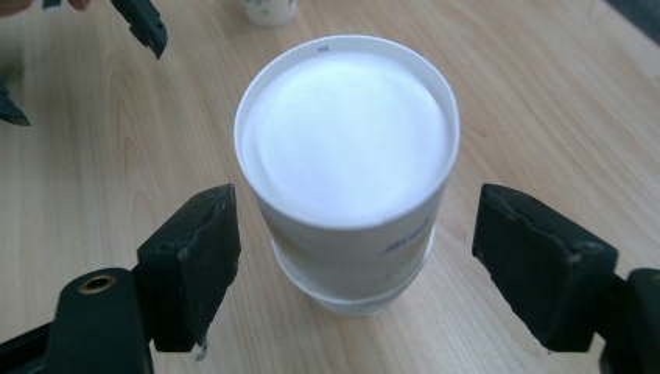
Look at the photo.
Q: How far from the camera would you say the spot at pixel 436,359 is?
A: 21.8 centimetres.
Q: Where along the depth axis is the spot at pixel 327,326, counting from the camera?
A: Depth: 23.2 centimetres.
Q: Taking 14 centimetres as the threshold, is the spot at pixel 542,78 beyond it from the camera?
A: Yes.
